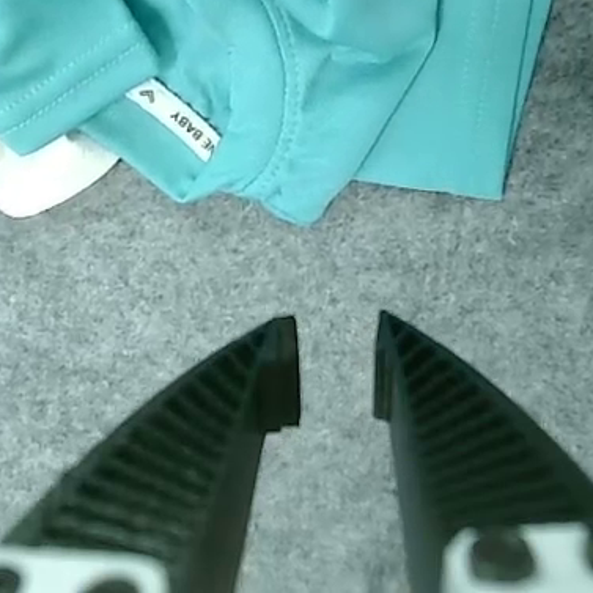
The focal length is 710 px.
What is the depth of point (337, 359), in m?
0.25
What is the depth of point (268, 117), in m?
0.23
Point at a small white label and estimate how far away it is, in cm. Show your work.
Pixel: (150, 96)
Endpoints: (139, 85), (215, 149)
Apparent span = √((215 - 139)² + (149 - 85)²) = 99 px
True span ≈ 3.2 cm
Depth = focal length · true span / apparent span = 710 · 3.2 / 99 = 22.9 cm
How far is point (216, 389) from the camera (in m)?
0.11
